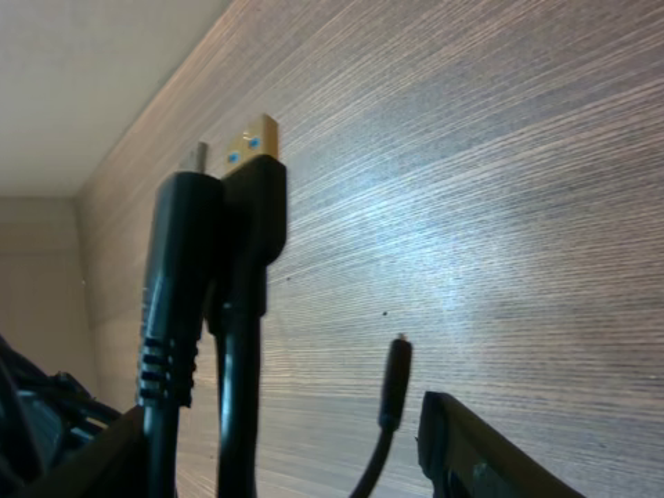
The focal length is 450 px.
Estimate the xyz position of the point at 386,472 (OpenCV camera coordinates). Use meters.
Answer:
(0.040, 0.166, 0.335)

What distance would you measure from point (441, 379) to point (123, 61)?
0.476 meters

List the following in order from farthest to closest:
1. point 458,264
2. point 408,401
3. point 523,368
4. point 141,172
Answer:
point 141,172 > point 408,401 > point 458,264 > point 523,368

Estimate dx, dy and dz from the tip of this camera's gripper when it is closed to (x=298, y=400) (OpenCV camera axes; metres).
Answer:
(-0.025, 0.103, 0.311)

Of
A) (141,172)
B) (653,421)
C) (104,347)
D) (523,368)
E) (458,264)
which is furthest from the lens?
(104,347)

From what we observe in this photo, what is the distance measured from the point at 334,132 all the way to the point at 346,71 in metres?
0.045

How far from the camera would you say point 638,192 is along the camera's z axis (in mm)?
211

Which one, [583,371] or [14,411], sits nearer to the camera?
[14,411]

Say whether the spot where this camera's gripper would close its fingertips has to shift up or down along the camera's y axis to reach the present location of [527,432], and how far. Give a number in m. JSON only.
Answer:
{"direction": "down", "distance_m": 0.068}

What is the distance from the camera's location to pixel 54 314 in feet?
2.765

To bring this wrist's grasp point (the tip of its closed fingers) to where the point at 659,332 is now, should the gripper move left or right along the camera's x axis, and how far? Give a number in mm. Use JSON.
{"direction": "right", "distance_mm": 153}

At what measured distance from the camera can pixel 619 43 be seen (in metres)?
0.211

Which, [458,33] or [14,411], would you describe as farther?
[458,33]

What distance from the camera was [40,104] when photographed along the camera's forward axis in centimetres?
54.2

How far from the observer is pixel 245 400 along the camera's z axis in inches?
3.16

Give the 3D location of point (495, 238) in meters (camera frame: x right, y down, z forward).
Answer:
(0.093, -0.006, 0.260)

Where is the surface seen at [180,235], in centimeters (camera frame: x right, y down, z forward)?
(-2.7, -0.2, 7.9)

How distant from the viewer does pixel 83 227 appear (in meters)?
0.873

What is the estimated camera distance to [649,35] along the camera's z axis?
0.203 metres

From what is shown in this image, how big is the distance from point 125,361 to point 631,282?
0.750m

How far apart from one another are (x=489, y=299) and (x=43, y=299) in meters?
0.867

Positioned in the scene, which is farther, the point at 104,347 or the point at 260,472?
the point at 104,347

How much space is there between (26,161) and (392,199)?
2.193 ft

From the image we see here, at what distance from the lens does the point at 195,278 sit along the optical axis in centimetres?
7.9

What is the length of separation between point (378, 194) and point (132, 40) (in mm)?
338

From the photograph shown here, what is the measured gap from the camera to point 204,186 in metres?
0.082

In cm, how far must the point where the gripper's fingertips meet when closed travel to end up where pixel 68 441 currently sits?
9.9
